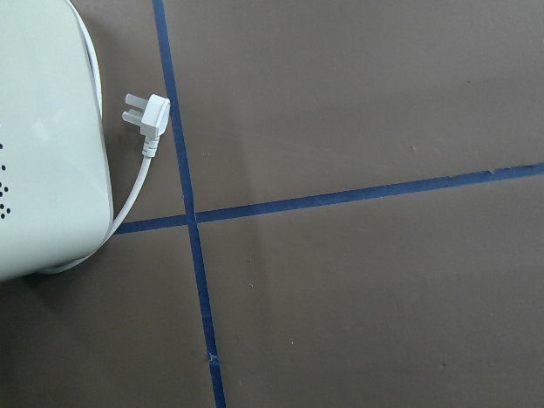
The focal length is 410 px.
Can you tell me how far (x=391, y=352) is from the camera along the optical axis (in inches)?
14.29

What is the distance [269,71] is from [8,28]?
0.201 metres

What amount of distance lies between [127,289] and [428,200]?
0.964 feet

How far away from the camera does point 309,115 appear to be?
14.36 inches

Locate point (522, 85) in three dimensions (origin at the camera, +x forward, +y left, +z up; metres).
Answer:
(0.339, -0.210, 0.099)

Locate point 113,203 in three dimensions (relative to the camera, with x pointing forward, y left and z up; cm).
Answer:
(39.4, 15.4, 0.0)

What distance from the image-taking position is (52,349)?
16.19 inches

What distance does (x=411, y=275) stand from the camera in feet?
1.173

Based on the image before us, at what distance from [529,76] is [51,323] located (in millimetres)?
499

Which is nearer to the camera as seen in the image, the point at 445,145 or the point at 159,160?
the point at 445,145

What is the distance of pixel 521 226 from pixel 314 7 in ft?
0.857

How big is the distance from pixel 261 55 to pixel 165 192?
0.511 ft

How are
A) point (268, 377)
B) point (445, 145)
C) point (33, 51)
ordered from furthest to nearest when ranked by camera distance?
1. point (268, 377)
2. point (445, 145)
3. point (33, 51)

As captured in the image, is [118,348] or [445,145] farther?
[118,348]

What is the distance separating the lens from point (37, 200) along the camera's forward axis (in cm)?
27.8

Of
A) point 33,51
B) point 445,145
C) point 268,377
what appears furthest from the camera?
point 268,377

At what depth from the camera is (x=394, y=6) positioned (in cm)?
35.1

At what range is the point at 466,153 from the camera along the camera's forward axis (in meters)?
0.347

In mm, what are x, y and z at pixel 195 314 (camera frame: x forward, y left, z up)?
(388, 73, -106)

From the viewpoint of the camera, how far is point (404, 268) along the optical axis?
35.8 cm

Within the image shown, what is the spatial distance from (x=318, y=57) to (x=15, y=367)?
1.424ft

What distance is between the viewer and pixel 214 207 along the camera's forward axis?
381 millimetres

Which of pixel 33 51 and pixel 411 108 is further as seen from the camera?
pixel 411 108
